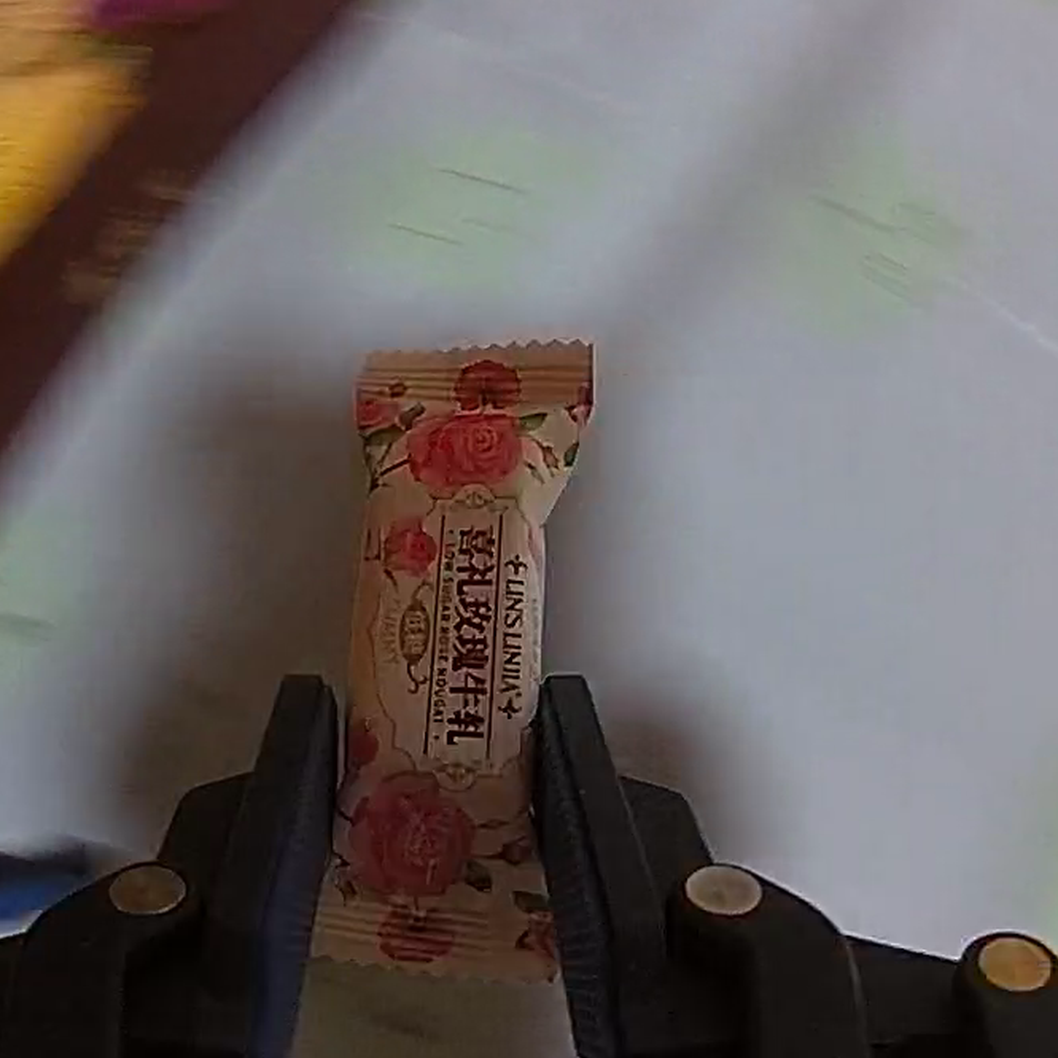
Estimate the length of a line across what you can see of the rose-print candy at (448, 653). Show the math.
Actual span ≈ 2.2 cm
Opposite edges: (350, 647), (540, 660)
Apparent span = sqrt((540 - 350)^2 + (660 - 647)^2) = 190 px
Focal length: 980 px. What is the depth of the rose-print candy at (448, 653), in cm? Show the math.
Distance from the camera = focal length * actual span / apparent span = 980 * 2.2 / 190 = 11.3 cm
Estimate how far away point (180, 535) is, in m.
0.208
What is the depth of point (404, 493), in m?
0.119
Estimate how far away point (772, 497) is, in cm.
18.8
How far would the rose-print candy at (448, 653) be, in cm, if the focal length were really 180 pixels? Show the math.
Distance from the camera = focal length * actual span / apparent span = 180 * 2.2 / 190 = 2.1 cm
